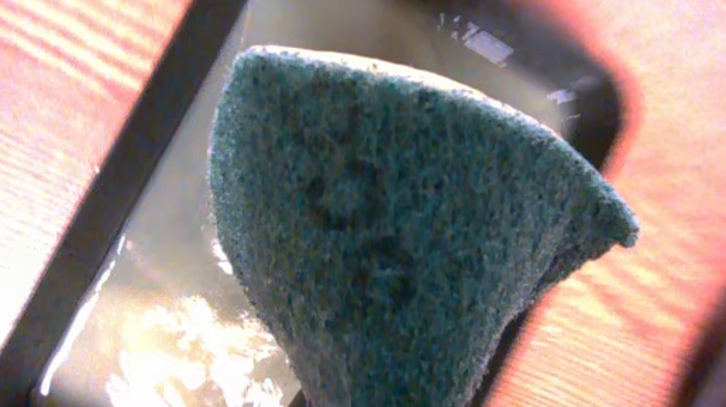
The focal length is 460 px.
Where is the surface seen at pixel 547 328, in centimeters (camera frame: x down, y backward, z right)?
(6.9, -24.8, 10.2)

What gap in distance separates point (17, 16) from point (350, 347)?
0.23m

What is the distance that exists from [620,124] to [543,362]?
133mm

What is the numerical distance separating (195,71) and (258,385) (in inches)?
5.90

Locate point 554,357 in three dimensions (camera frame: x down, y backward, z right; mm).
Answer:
(85, -250, 107)

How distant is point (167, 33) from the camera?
8.25 inches

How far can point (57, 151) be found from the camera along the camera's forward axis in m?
0.21

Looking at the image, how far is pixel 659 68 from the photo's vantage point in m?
0.25

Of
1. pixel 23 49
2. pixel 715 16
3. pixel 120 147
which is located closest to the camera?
pixel 120 147

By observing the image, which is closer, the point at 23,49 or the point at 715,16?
the point at 23,49

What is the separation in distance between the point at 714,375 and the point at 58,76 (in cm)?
37.9

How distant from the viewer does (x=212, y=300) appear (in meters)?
0.22

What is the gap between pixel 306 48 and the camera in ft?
0.71

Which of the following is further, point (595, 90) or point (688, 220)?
point (688, 220)

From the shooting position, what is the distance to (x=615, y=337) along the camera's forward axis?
10.02 inches

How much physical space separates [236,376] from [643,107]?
25.8 cm

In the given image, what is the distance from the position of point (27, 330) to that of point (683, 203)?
327mm

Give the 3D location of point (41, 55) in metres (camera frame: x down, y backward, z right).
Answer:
(-0.065, -0.203, -0.140)

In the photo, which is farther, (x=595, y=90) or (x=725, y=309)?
(x=725, y=309)

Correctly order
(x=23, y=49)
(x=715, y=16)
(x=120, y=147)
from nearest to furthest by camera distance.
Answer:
(x=120, y=147) < (x=23, y=49) < (x=715, y=16)

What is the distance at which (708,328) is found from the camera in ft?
0.86

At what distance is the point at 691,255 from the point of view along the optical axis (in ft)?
0.85

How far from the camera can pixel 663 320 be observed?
0.26 metres
